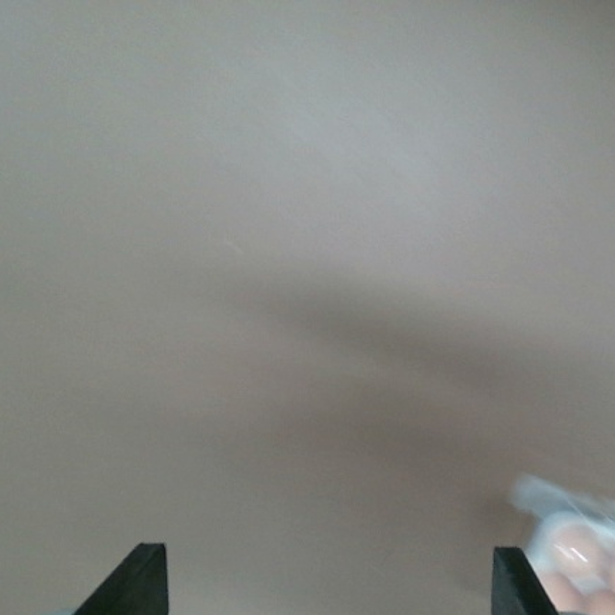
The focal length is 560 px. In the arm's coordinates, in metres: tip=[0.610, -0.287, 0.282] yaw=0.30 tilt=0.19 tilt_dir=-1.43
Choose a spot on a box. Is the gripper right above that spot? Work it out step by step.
Box: at (598, 564)
Going straight down, the gripper lands at: (364, 328)
Offset right in the picture ≈ 0.185 m
Offset up in the picture ≈ -0.183 m
Picture right, in the arm's axes = (cos(yaw), sin(yaw)) = (cos(0.30), sin(0.30)) = (0.955, 0.296)
Picture up, in the arm's axes = (-sin(yaw), cos(yaw)) = (-0.296, 0.955)
Move = offset right × picture right + offset up × picture up = 0.185 × (0.955, 0.296) + (-0.183) × (-0.296, 0.955) = (0.231, -0.120) m
Goal = tip + move = (0.610, -0.287) + (0.231, -0.120) = (0.841, -0.407) m
Length of the move = √(0.231² + (-0.120)²) = 0.260 m
Lined up (within 0.02 m)? 0.260 ≥ 0.02, so no
